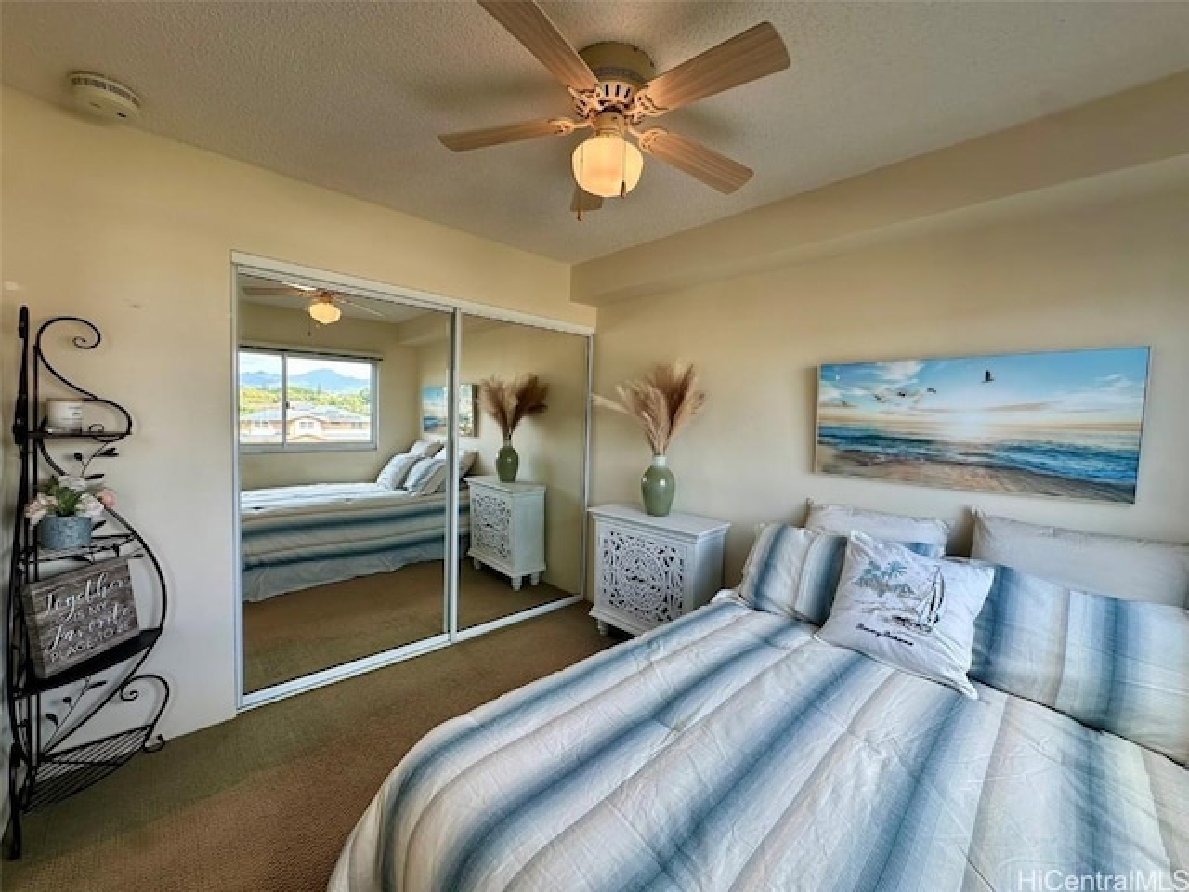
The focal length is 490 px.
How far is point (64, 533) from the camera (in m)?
1.652
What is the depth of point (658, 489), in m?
3.031
